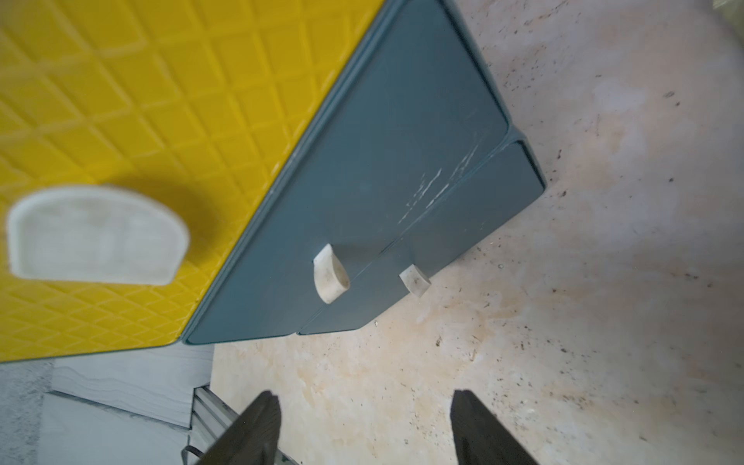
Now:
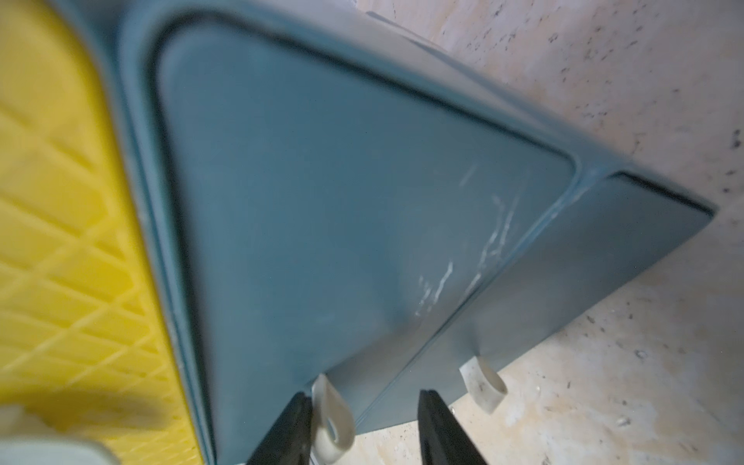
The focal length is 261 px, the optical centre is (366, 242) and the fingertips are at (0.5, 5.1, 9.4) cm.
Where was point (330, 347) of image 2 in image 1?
[345, 225]
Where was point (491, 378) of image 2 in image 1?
[423, 275]
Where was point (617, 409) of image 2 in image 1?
[484, 299]
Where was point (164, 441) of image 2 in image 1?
[184, 283]
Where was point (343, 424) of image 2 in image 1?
[342, 279]
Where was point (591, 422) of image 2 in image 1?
[468, 309]
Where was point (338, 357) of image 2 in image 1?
[342, 239]
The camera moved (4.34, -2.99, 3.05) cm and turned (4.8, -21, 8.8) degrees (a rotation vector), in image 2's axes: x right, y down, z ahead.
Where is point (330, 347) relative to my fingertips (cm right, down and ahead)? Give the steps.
In image 1: (345, 225)
Lens distortion: small
Without the rotation = (345, 225) rotated by (-4.8, 21, -8.8) degrees = (442, 243)
Parallax in x = 442 - 330 = 112 px
Pixels from centre = 442 - 366 = 76 px
Depth = (focal length × move right - pixels from centre × move ahead) / parallax = (261 × 4.34 - 76 × 3.05) / 112 = (1132.74 - 231.8) / 112 = 900.94 / 112 = 8.0 cm
Right of the camera ≈ -1.1 cm
Down from the camera ≈ 3.0 cm
From the fingertips = (right, down, depth) - fingertips = (-1.1, 3.0, 8.0) - (0.5, 5.1, 9.4) = (-1.6, -2.1, -1.4) cm
Between the fingers? no
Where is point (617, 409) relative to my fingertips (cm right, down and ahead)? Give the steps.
In image 1: (484, 299)
Lens distortion: small
Without the rotation = (484, 299) rotated by (-4.8, 21, -8.8) degrees = (648, 310)
Parallax in y = 310 - 409 = -99 px
Pixels from centre = 310 - 242 = 68 px
Depth = (focal length × move down - pixels from centre × move ahead) / parallax = (261 × (-2.99) - 68 × 3.05) / (-99) = (-780.39 - 207.4) / (-99) = -987.79 / (-99) = 10.0 cm
Right of the camera ≈ 9.7 cm
Down from the camera ≈ 6.0 cm
From the fingertips = (right, down, depth) - fingertips = (9.7, 6.0, 10.0) - (0.5, 5.1, 9.4) = (9.2, 0.9, 0.6) cm
Between the fingers? no
